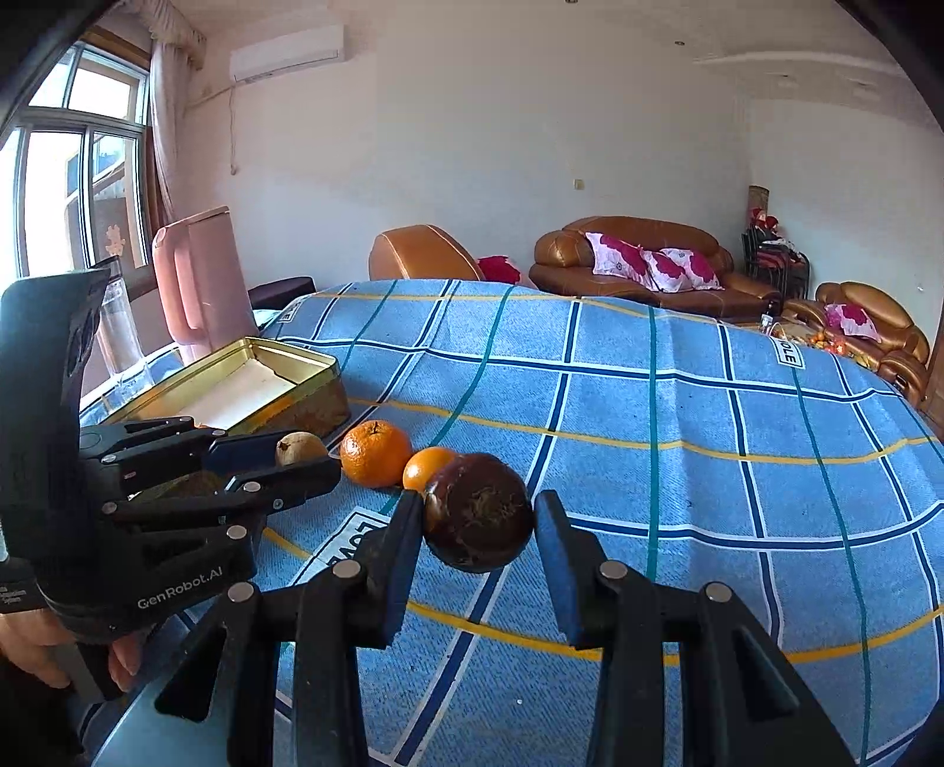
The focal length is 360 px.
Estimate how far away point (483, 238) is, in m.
2.437
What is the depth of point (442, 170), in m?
2.102
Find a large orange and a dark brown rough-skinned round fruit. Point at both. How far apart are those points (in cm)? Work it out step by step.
Large orange: pixel (375, 448), depth ≈ 21.2 cm
Dark brown rough-skinned round fruit: pixel (479, 515), depth ≈ 11.0 cm
Gap across the image ≈ 6.2 cm
Depth gap = 21.2 − 11.0 = 10.2 cm
Distance = √(gap across the image² + depth gap²) = √(6.2² + 10.2²) = 11.9 cm
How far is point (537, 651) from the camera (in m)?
0.130
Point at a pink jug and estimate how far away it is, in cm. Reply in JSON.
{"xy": [201, 283], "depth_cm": 36.0}
